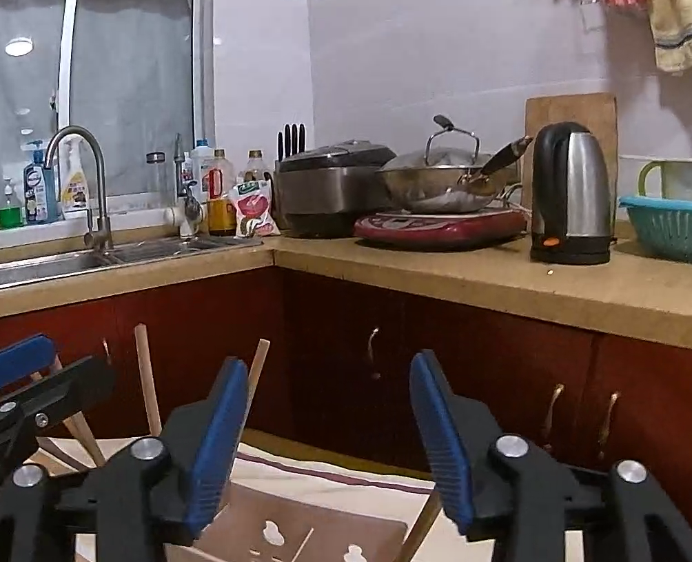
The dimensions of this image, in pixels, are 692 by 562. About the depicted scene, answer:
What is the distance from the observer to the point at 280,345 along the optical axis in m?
1.018

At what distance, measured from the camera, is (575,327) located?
1.533ft

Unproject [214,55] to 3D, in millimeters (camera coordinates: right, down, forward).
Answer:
(-482, -828, 1344)

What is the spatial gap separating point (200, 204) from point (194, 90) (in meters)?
0.546

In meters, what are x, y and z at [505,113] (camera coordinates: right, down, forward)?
(0.445, -0.456, 1.043)

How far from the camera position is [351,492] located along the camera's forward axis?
445 millimetres

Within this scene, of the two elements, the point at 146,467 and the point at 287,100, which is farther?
the point at 287,100

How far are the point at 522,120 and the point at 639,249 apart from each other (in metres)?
0.499

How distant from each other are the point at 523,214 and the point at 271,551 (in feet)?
2.875

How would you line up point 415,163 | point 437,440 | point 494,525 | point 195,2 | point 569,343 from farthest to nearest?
point 195,2
point 415,163
point 569,343
point 437,440
point 494,525

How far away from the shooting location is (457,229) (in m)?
0.777

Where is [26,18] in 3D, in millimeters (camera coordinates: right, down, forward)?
(-1146, -936, 967)

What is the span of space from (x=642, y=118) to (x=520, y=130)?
1.154 feet

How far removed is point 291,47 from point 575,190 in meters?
1.399

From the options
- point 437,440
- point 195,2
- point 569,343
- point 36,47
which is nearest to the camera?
point 437,440

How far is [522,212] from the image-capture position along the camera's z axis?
91.1cm

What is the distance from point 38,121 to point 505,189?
147.8 centimetres

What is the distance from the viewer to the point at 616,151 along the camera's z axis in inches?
31.49

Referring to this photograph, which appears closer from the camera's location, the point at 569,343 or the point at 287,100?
the point at 569,343

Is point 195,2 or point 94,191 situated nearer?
point 94,191

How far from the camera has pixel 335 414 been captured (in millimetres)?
909

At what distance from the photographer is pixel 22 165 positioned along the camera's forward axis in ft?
3.398

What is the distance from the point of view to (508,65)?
99.7cm
